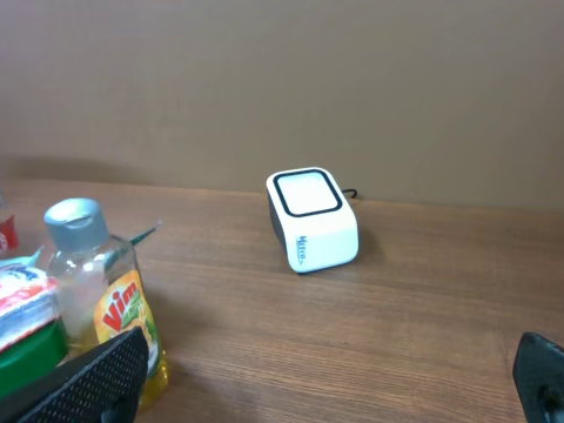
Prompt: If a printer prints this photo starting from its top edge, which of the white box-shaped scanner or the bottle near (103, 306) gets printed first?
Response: the white box-shaped scanner

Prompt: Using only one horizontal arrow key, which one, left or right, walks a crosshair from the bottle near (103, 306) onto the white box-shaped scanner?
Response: right

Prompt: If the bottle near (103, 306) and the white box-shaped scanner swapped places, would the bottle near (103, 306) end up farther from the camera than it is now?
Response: yes

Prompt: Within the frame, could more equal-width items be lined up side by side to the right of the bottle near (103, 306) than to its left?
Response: yes

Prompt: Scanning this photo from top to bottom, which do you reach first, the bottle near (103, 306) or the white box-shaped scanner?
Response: the white box-shaped scanner

